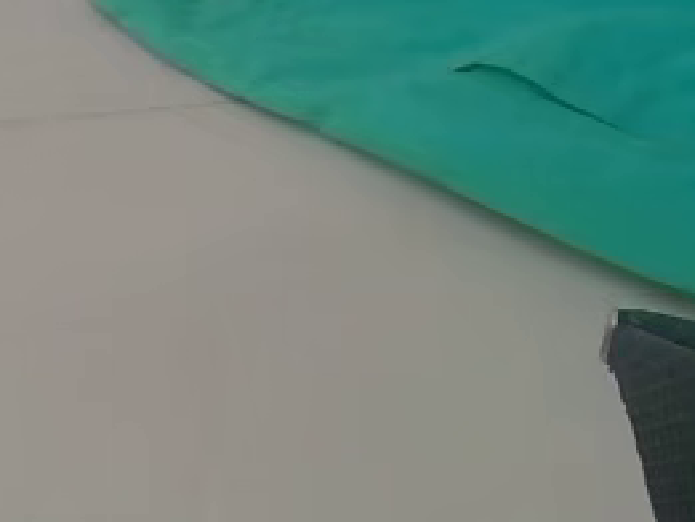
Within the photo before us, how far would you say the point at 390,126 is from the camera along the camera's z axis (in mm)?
276

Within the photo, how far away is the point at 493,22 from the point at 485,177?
0.091 meters

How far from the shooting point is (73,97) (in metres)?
0.336

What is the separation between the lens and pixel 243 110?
12.34 inches

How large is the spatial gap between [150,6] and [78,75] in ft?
0.135

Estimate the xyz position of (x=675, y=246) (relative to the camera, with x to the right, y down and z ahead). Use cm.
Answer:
(6.4, -0.3, 22.2)

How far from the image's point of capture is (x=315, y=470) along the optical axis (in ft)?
0.633

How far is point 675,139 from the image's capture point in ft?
0.841

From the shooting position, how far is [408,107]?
0.278 meters

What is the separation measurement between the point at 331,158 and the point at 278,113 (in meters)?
0.032

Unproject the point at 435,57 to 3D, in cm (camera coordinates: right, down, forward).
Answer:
(2.4, -5.8, 30.9)

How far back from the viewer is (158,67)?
1.135 ft

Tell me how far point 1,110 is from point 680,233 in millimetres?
213

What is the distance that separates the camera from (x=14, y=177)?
0.968ft

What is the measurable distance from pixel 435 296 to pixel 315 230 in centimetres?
3.9

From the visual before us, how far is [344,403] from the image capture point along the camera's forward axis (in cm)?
20.8

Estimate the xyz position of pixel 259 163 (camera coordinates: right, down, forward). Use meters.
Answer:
(-0.024, -0.026, 0.287)
